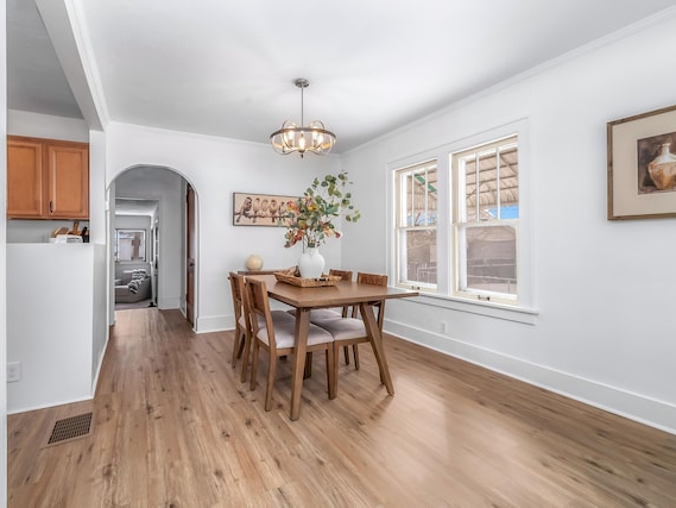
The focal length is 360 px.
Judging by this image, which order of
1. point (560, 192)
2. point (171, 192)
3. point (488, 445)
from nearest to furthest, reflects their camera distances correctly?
1. point (488, 445)
2. point (560, 192)
3. point (171, 192)

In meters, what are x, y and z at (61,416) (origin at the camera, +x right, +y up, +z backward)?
(-1.84, -1.08, -2.33)

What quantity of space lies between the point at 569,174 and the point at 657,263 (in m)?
0.84

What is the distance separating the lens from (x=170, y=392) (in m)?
2.76

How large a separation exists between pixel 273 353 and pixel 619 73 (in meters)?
3.05

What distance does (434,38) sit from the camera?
8.35 ft

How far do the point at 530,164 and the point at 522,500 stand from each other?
2.45 metres

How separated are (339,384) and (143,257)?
1233 cm

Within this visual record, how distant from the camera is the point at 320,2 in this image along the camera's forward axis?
218cm

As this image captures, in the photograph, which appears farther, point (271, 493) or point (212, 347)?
point (212, 347)

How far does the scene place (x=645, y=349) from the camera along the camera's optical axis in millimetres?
2395

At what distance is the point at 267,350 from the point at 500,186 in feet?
8.37

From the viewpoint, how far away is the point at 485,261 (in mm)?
3554

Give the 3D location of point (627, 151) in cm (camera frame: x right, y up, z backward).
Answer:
(195, 69, -245)

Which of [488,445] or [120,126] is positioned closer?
[488,445]

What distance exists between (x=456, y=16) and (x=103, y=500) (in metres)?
3.27

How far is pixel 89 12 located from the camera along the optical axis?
7.22 ft

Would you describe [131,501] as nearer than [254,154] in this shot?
Yes

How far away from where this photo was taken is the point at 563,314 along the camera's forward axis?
282 centimetres

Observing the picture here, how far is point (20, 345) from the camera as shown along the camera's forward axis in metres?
2.41

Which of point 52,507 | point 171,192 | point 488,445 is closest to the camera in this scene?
point 52,507

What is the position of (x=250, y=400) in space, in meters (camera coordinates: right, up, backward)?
(-0.65, -1.08, -2.62)

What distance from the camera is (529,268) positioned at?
306 centimetres
